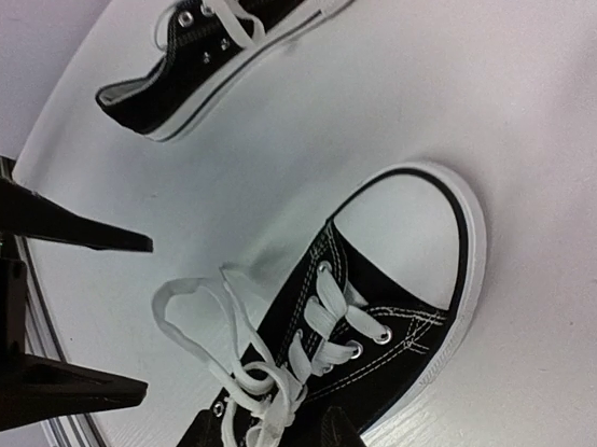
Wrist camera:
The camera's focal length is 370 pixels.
Query: How far should the end effector advance along its axis to be level with the shoe at (369, 316)? Measure in centimeters. Format: JSON
Result: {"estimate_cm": 6}
Query: Is the shoe at (369, 316) left or right of the gripper, and by how much? Measure in centimeters. Format: JSON Count right as positive.
Result: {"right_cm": 4}
